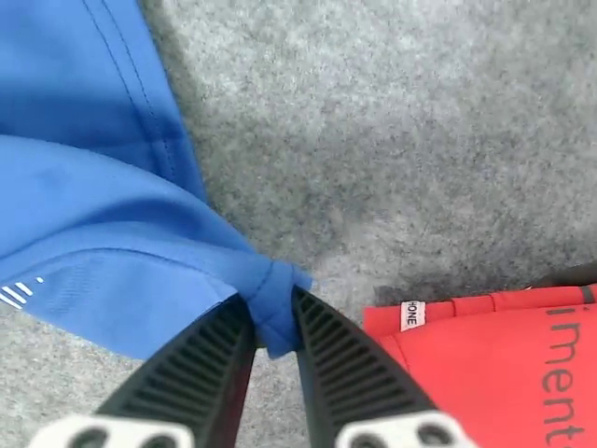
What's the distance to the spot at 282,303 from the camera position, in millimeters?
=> 126 millimeters
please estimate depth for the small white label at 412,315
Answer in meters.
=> 0.183 meters
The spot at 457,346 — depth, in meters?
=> 0.167 meters
